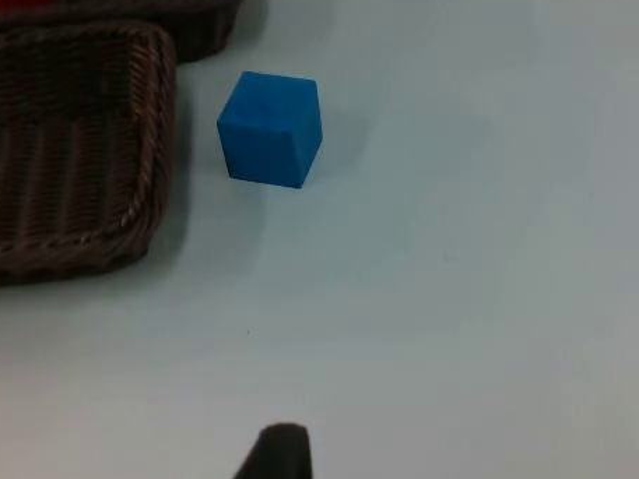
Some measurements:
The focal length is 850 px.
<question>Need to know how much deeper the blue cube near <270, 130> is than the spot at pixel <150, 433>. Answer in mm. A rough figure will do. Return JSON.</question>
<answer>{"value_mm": 69}</answer>
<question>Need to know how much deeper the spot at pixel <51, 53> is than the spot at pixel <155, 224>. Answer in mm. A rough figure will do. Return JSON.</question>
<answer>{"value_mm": 97}</answer>
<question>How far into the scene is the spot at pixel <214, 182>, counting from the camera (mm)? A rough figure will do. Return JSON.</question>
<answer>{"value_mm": 551}</answer>
